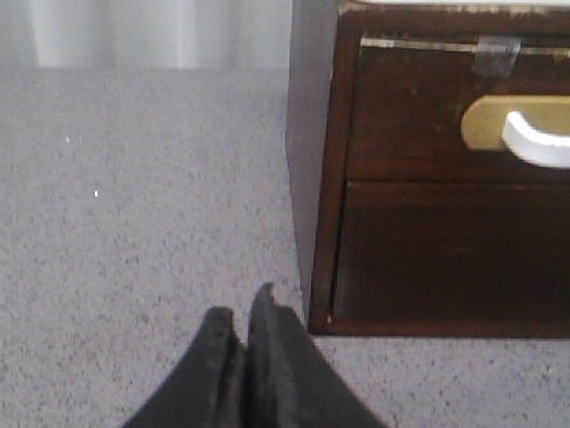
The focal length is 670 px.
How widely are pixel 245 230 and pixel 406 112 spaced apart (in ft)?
0.683

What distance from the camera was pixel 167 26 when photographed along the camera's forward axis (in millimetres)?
746

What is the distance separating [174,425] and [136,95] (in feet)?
2.198

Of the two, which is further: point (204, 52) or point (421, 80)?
point (204, 52)

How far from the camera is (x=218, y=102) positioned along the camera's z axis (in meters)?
0.701

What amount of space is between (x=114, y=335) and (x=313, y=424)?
36.2 centimetres

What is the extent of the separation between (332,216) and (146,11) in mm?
461

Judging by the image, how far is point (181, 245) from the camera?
1.625 ft

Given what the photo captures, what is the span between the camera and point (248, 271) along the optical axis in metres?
0.473

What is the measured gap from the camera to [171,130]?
2.123 ft

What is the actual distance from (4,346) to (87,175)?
20.1 centimetres

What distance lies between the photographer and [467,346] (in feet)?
1.384

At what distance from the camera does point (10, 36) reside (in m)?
0.742

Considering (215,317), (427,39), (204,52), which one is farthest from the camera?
(204,52)

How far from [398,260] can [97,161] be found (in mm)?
315

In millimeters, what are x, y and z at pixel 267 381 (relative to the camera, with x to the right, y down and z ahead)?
(-2, 23, 92)

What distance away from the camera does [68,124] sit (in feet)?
2.125

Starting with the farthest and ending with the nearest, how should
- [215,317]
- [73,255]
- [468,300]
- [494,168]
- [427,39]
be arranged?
[73,255] > [468,300] > [494,168] > [427,39] > [215,317]

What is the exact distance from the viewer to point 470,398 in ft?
1.273

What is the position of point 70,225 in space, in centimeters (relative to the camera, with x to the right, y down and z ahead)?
(-16.4, 0.8, 51.1)

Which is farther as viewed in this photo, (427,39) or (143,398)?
(143,398)

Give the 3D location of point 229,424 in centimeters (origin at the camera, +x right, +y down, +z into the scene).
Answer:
(-0.7, 2.5, 8.2)

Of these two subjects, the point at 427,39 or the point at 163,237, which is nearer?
the point at 427,39
